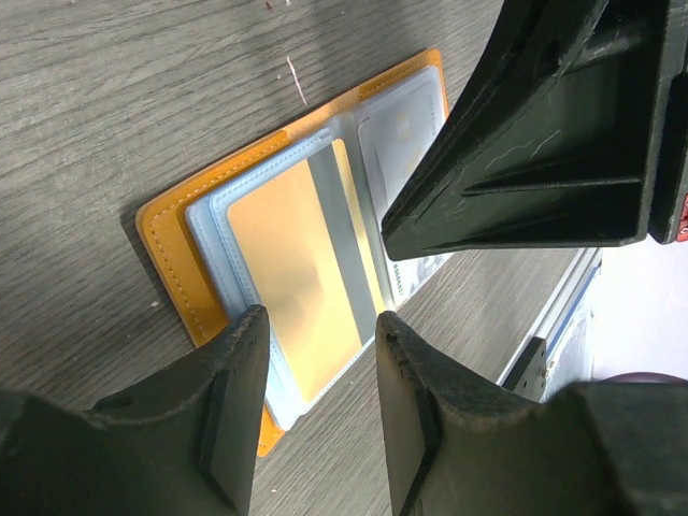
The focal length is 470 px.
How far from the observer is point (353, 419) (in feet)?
0.73

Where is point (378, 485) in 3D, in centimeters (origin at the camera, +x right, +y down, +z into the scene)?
(1.9, 12.5, 25.4)

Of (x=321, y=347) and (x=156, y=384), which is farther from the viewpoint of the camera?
(x=321, y=347)

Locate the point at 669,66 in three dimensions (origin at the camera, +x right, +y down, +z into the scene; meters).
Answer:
(0.074, -0.044, 0.107)

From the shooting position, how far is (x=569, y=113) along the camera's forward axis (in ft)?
0.42

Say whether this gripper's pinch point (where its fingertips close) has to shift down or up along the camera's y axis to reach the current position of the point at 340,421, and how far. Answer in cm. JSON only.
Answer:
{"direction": "down", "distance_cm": 5.7}

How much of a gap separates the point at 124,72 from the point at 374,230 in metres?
0.11

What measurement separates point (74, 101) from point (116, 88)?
11 millimetres

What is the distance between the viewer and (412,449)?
0.08 meters

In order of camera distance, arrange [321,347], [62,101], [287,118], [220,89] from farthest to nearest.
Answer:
[321,347] > [287,118] > [220,89] > [62,101]

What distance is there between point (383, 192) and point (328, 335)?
61 millimetres

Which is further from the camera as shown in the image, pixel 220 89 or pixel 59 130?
pixel 220 89

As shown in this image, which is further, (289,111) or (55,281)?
(289,111)

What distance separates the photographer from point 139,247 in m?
0.12

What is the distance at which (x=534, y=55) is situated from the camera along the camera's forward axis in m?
0.12

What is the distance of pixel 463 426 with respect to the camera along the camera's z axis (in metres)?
0.05

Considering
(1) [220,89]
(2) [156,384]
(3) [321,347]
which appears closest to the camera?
(2) [156,384]

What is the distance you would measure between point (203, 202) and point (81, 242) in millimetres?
33

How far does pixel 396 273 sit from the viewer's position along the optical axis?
0.20 m

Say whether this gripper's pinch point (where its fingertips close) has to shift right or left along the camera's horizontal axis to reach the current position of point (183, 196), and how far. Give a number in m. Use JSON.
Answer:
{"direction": "left", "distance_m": 0.037}

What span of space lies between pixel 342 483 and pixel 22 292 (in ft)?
0.57

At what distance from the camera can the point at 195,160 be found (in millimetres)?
132

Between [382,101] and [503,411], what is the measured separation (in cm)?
13.8

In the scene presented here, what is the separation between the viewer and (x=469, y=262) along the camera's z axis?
0.29 m

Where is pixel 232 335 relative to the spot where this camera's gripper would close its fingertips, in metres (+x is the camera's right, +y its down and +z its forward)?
(-0.020, 0.000, -0.036)

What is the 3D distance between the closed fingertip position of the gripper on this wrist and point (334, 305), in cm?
3.0

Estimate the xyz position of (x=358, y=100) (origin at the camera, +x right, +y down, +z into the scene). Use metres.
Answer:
(0.005, -0.060, 0.178)
